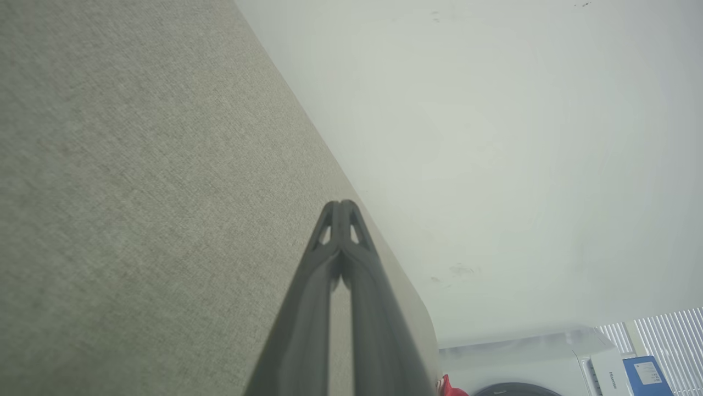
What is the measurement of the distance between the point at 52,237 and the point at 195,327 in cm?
8.5

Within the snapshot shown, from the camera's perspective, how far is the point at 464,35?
0.506m

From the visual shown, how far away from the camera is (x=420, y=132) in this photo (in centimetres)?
62.4

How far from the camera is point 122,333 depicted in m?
0.127

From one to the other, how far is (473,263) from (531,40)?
633 millimetres

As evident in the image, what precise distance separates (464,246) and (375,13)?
0.667m

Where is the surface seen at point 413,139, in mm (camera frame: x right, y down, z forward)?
(151, -113, 634)

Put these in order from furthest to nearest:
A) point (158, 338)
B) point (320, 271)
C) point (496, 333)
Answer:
point (496, 333), point (158, 338), point (320, 271)

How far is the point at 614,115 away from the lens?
55.9cm

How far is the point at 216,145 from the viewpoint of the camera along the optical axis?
219mm

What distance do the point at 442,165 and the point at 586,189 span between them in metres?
0.381

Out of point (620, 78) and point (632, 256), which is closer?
point (620, 78)

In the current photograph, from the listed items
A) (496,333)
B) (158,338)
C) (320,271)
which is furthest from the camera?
(496,333)

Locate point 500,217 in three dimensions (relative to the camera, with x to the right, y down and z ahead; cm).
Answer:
(42.0, 8.3, 74.4)

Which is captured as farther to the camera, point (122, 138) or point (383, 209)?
point (383, 209)

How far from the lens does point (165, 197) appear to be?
0.167 metres

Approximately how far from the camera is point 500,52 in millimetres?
517

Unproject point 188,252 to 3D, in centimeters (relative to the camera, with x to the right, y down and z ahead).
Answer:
(-10.1, 4.1, 16.8)

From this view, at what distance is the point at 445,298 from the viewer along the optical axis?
0.968 m

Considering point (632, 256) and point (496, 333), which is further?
point (496, 333)

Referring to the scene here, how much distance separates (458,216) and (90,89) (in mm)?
769

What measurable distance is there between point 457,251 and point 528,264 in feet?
0.771

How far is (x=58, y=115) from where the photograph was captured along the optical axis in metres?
0.131
